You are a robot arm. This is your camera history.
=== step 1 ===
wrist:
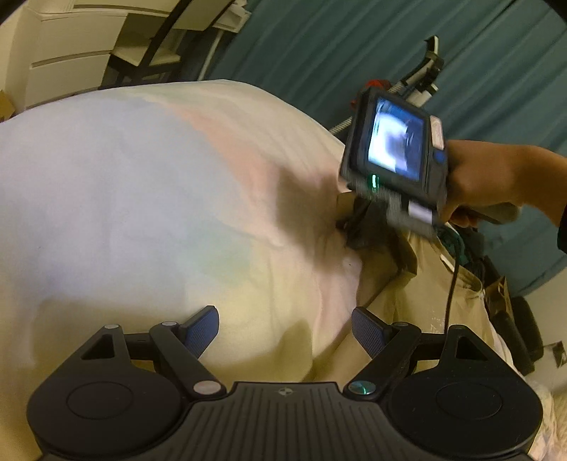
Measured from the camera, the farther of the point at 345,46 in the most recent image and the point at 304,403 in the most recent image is the point at 345,46 in the most recent image.
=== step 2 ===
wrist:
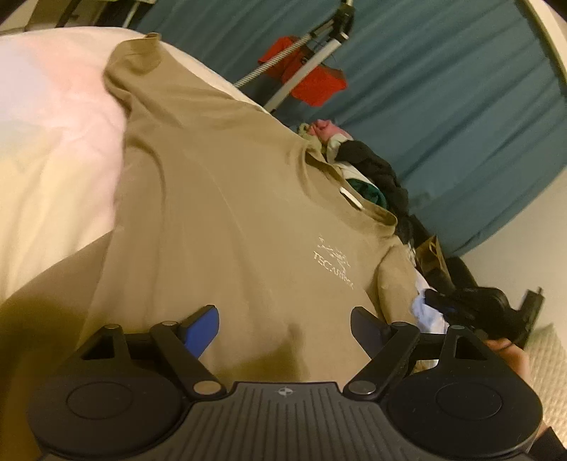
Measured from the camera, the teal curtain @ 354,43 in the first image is 110.5 cm away.
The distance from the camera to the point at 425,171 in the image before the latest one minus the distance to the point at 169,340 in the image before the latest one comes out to 8.5 cm.
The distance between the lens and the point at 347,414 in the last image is 5.1 cm.
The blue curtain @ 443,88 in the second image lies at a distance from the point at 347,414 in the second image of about 166.3 cm.
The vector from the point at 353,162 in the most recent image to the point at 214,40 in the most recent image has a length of 103.7 cm.
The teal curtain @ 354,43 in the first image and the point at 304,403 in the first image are 164.1 cm apart.
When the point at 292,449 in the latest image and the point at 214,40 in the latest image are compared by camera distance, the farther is the point at 214,40 in the latest image.
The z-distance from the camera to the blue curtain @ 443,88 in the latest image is 108.6 cm.
